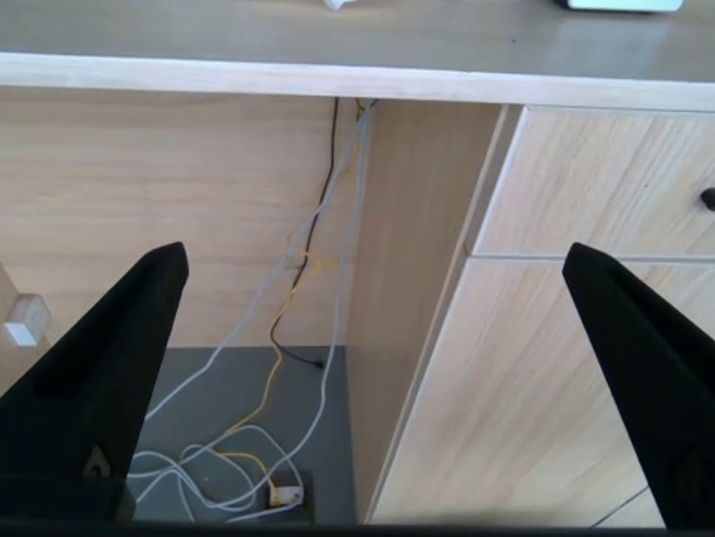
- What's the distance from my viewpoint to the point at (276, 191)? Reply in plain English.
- From the viewpoint of this photo, the point at (276, 191) is 0.899 m away.
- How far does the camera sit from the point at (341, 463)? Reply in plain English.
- The picture puts the point at (341, 463) at a depth of 1.060 m.
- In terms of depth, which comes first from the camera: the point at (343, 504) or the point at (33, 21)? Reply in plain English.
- Between the point at (343, 504) and the point at (33, 21), the one that comes first in depth is the point at (33, 21).
